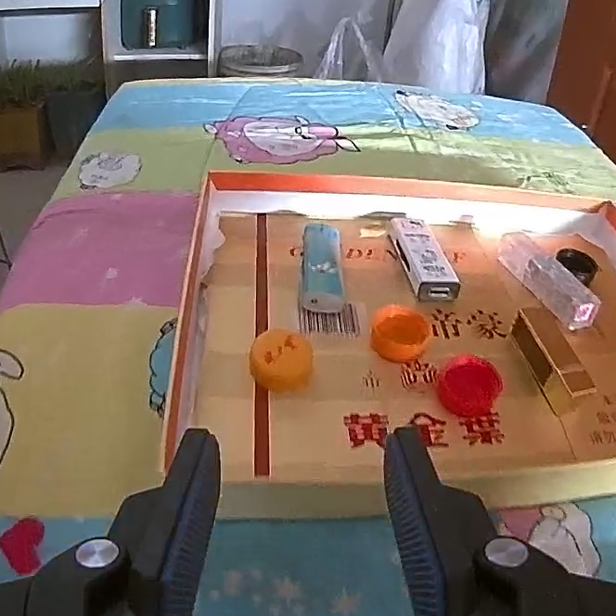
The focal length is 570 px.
The breadth of the orange cap near 277,353 is about 2.9 centimeters.
